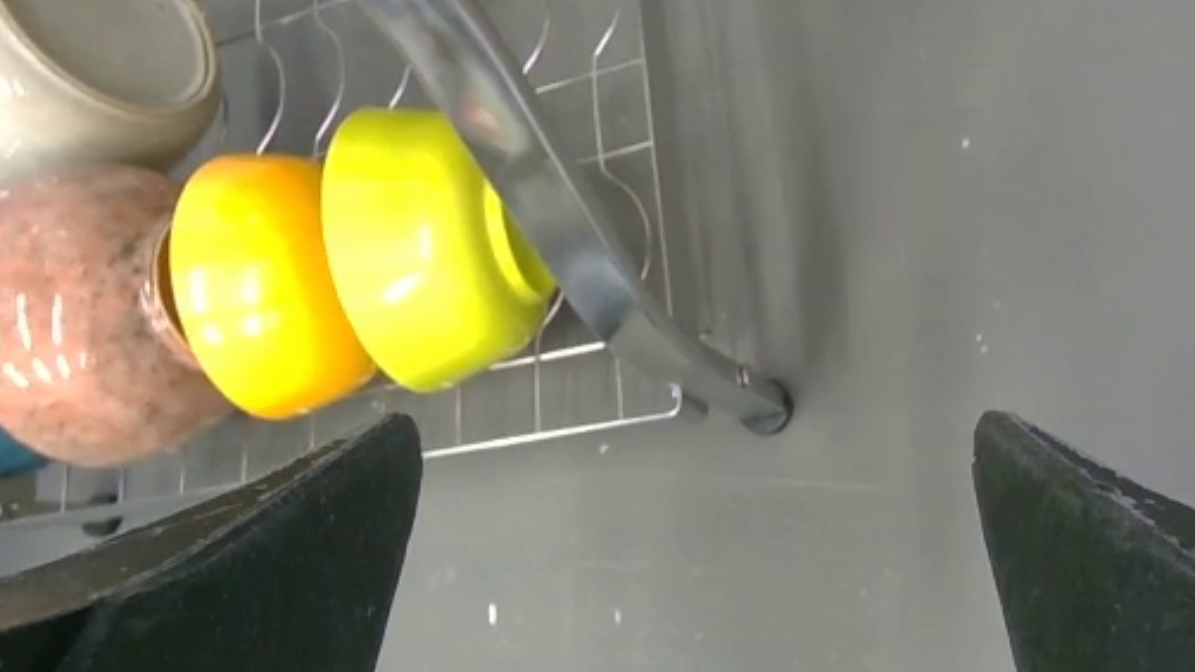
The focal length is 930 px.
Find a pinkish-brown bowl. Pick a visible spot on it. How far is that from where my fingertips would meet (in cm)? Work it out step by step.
Where the fingertips would meet: pixel (693, 431), depth ≈ 14.9 cm
Pinkish-brown bowl: pixel (77, 357), depth ≈ 34.1 cm
Forward = object depth - fingertip depth = 34.1 - 14.9 = 19.2 cm
Right of the fingertips ≈ -23.4 cm
Down from the fingertips ≈ -0.1 cm
Straight-line distance = √(forward² + right² + down²) = √(19.2² + (-23.4)² + (-0.1)²) = 30.3 cm
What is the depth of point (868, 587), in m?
0.364
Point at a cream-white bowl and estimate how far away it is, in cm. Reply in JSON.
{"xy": [86, 48], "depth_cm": 39.8}
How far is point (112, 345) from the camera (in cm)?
34.6
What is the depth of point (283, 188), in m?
0.314
